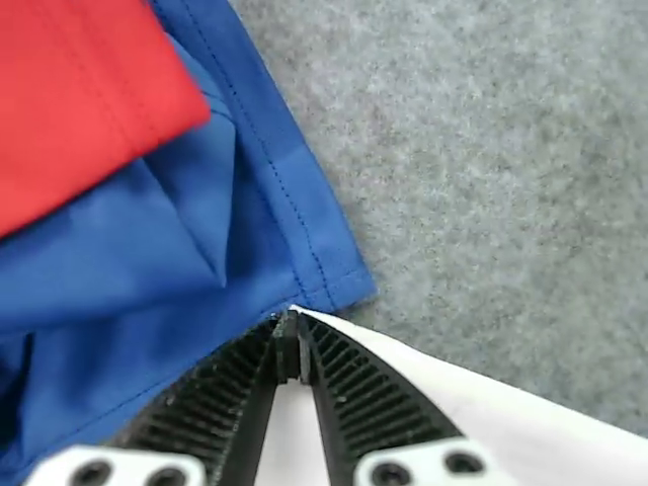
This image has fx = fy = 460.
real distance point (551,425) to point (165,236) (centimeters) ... 11
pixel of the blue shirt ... (153,273)
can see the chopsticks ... no
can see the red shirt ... yes
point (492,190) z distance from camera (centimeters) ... 14
